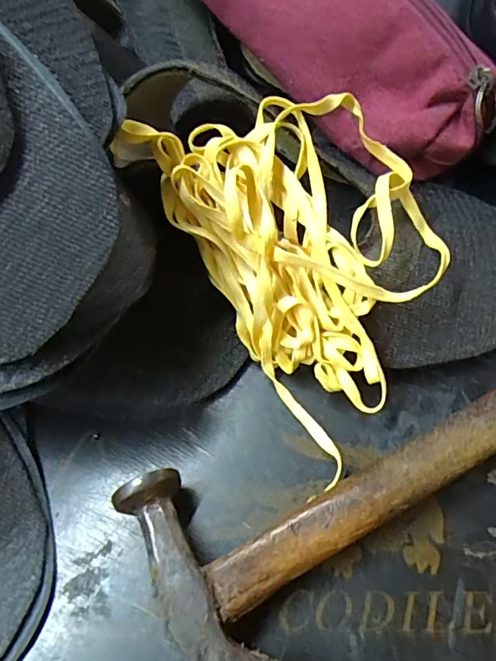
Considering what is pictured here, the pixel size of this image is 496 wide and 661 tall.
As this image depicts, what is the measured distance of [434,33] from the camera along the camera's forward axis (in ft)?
0.748

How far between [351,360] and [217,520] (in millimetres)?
92

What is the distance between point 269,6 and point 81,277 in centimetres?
19.6

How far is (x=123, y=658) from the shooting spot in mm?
179

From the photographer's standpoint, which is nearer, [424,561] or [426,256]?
[424,561]

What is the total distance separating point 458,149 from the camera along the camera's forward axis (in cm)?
25.1

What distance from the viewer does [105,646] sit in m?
0.182

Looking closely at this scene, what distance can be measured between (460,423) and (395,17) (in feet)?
0.652

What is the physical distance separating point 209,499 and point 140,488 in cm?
3.8

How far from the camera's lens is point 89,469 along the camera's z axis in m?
0.220

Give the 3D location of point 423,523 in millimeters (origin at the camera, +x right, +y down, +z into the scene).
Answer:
(73, 81, 195)

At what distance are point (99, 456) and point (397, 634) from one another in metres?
0.147

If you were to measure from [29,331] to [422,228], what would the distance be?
18.3 cm

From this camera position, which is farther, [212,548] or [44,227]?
[212,548]

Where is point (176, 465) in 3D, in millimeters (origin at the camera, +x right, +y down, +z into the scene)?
(-33, 63, 218)

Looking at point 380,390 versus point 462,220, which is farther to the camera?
point 462,220

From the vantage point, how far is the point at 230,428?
0.735ft

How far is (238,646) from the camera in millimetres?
161

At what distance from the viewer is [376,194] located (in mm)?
209

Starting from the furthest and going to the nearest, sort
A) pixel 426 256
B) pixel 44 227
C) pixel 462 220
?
pixel 462 220
pixel 426 256
pixel 44 227

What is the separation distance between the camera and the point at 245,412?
8.94 inches

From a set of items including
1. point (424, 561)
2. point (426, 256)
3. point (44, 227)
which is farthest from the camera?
point (426, 256)

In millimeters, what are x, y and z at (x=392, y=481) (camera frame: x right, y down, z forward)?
(56, 59, 182)
